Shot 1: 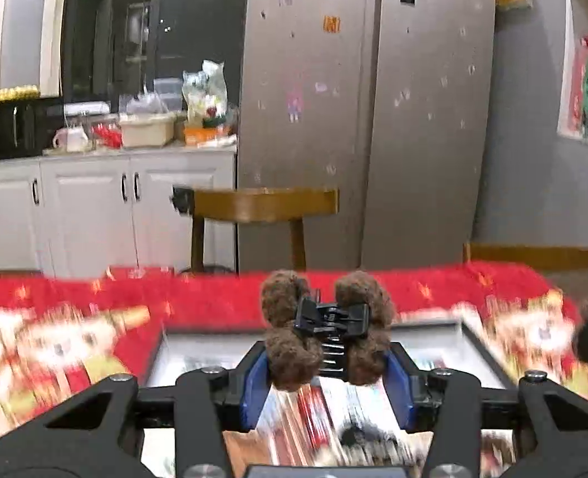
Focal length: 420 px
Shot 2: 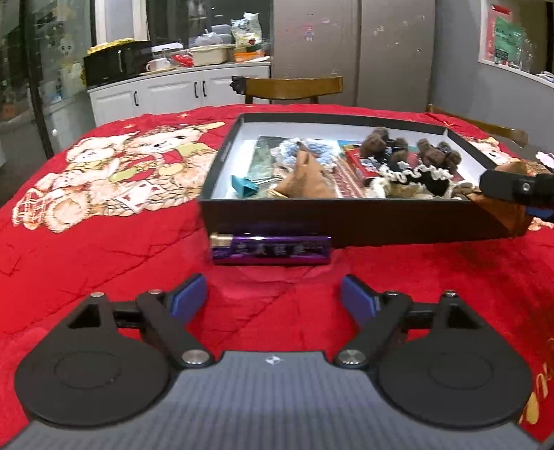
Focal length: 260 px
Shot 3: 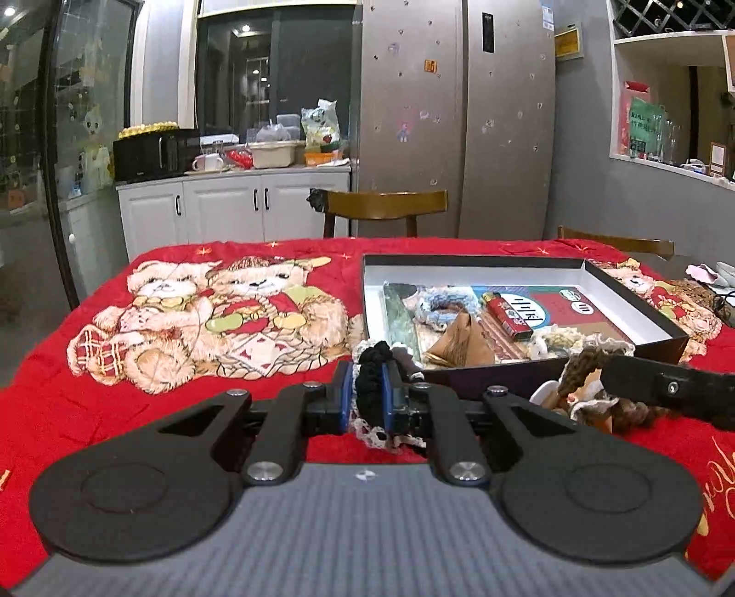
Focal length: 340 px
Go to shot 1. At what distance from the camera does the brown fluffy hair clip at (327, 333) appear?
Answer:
Depth: 0.5 feet.
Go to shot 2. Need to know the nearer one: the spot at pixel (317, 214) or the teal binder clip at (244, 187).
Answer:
The spot at pixel (317, 214), it seems.
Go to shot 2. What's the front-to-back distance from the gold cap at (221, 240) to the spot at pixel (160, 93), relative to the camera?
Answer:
4.3 feet, approximately.
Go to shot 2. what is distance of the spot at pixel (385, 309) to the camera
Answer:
Estimated at 0.3 feet.
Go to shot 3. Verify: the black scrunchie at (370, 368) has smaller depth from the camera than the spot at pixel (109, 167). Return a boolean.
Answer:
True
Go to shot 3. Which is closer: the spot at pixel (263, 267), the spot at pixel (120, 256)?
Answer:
That would be the spot at pixel (263, 267).
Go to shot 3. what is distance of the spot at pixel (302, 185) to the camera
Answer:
5.5 feet.
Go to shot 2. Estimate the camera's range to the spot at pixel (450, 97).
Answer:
Depth: 3.6 feet.
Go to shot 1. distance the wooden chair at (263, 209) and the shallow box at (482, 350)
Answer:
Estimated: 2.6 feet.
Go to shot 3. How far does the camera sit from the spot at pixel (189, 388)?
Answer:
Estimated at 0.8 feet.
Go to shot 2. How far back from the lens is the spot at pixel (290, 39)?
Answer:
I'd estimate 3.5 feet.
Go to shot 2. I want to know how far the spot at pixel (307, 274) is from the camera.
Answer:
Somewhere near 0.6 feet.
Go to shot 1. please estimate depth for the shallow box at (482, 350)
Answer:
Roughly 1.2 feet from the viewpoint.
